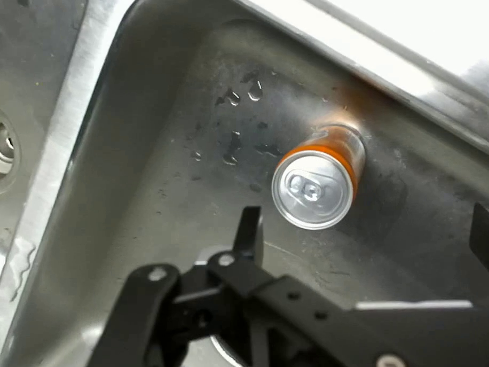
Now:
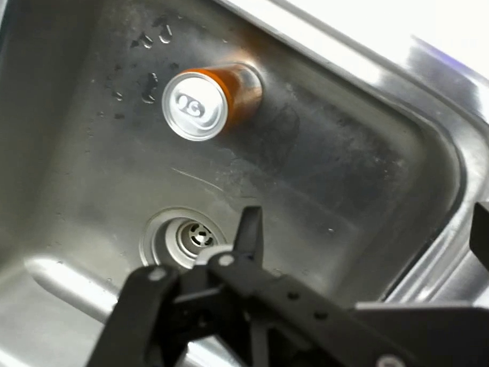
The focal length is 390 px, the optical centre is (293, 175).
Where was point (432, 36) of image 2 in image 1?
out of view
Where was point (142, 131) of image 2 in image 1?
[221, 194]
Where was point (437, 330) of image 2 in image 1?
on the gripper
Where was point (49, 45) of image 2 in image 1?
[137, 108]
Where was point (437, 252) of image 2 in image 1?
out of view
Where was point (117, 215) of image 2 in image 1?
hidden
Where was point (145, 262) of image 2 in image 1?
hidden
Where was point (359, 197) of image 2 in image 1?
[476, 281]
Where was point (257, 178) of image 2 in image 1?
[351, 252]
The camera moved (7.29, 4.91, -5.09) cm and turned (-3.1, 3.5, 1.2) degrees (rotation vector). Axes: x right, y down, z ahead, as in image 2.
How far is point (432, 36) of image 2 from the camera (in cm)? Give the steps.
Same point in image 1: out of view, so can't triangulate
Depth by eye ≈ 24.0 cm
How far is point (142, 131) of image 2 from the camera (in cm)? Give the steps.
Same point in image 1: (221, 194)
Lens distortion: small
Corrected for the turn = (221, 194) rotated by (3.1, -3.5, -1.2) degrees = (196, 175)
Parallax in x = 196 - 142 = 54 px
Pixels from centre = 196 - 293 = -97 px
Depth = (focal length · move right - pixels from centre · move ahead) / parallax = (390 · 7.29 - (-97) · (-5.09)) / 54 = (2843.1 - 493.73) / 54 = 2349.37 / 54 = 43.5 cm
